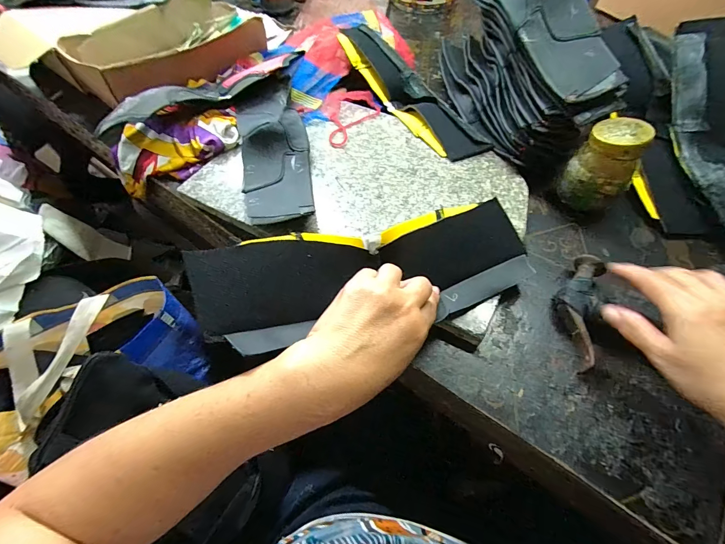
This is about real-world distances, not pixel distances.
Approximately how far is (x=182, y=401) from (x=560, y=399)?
12.22 inches

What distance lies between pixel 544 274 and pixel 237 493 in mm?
422

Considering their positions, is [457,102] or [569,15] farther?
[457,102]

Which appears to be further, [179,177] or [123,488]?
[179,177]

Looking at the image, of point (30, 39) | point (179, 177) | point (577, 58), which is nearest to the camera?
point (577, 58)

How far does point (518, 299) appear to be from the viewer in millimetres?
352

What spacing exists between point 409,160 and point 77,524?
0.455 meters

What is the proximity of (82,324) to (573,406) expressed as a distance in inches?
21.66

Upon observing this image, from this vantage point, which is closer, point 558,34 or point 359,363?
point 359,363

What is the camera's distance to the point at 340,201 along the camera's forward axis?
0.406 m

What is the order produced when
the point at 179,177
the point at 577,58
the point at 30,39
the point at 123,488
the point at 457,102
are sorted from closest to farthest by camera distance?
the point at 123,488, the point at 577,58, the point at 179,177, the point at 457,102, the point at 30,39

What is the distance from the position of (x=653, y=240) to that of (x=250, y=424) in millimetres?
467

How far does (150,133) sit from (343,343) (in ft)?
1.491

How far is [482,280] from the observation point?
33.7 centimetres

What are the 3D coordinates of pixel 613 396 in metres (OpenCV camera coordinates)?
(0.225, 0.112, 0.296)

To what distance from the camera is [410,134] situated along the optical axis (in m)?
0.471

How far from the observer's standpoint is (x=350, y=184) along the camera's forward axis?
420 millimetres

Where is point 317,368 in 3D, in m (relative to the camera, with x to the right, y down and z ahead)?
(-0.029, 0.063, 0.214)

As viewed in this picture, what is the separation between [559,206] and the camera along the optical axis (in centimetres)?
42.3

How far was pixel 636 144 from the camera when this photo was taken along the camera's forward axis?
1.095 feet

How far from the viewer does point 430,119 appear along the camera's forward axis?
18.42 inches

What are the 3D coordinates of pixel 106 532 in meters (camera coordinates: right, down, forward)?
(-0.163, 0.166, 0.210)

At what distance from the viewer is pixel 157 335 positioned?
0.424 m
